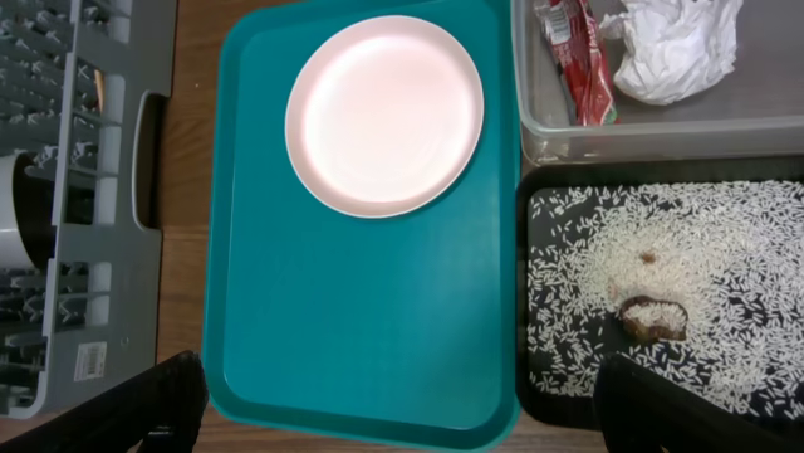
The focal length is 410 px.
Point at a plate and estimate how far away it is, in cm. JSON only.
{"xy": [383, 117], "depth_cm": 38.1}
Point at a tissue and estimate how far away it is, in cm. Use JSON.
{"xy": [676, 33], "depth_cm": 27.3}
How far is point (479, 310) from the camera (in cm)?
34.3
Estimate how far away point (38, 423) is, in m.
0.47
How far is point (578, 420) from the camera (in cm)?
31.1
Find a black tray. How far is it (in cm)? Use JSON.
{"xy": [565, 410], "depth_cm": 31.4}
